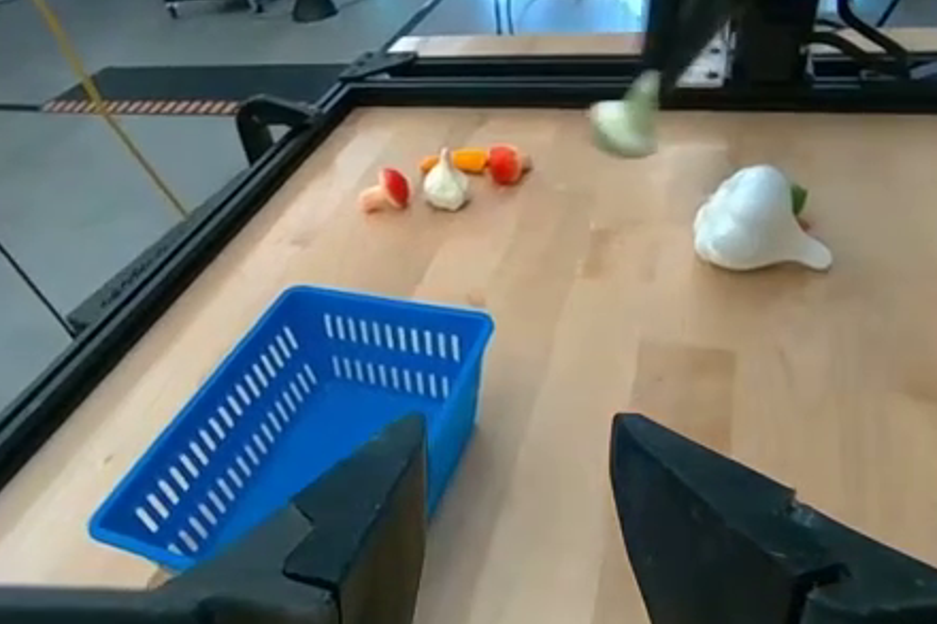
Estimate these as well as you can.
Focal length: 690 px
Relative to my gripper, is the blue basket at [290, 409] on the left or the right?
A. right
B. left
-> B. left
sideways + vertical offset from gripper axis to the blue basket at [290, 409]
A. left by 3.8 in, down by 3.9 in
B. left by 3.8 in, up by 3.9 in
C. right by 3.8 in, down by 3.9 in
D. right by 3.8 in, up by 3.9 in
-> A. left by 3.8 in, down by 3.9 in
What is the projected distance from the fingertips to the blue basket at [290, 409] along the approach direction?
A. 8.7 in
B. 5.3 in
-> A. 8.7 in
